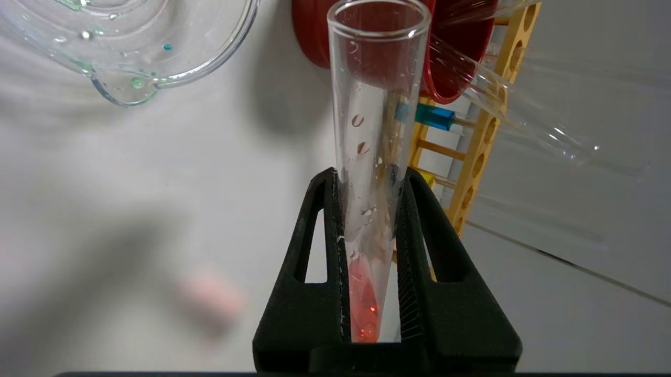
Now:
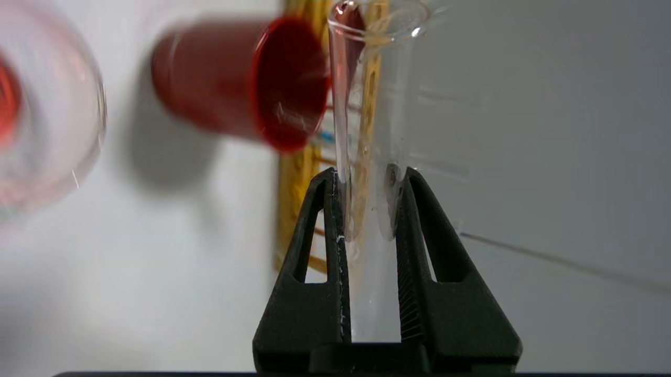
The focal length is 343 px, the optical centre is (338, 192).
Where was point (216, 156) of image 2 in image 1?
[332, 110]
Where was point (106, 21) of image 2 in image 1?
out of view
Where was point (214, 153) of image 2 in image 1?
[331, 106]
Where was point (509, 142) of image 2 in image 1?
[654, 163]
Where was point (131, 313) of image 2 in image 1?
[217, 265]
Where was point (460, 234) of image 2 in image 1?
[564, 263]
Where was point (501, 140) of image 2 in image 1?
[643, 158]
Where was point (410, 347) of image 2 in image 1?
on the gripper
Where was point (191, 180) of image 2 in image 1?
[304, 131]
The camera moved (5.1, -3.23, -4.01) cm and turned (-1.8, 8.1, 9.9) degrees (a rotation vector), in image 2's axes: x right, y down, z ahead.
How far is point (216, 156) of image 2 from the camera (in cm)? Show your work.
Same point in image 1: (332, 110)
Lens distortion: small
Corrected for the turn = (332, 110) rotated by (1.8, -8.1, -9.9) degrees = (268, 104)
Shift in x = 268 − 216 = 52 px
Pixels from centre = 268 − 338 = -70 px
Depth = (focal length × move right − pixels from centre × move ahead) ÷ shift = (343 × 5.1 − (-70) × (-4.01)) ÷ 52 = (1749.3 − 280.7) ÷ 52 = 1468.6 ÷ 52 = 28.2 cm
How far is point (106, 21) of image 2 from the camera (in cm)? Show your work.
Same point in image 1: out of view, so can't triangulate
Estimated depth ≈ 18.6 cm
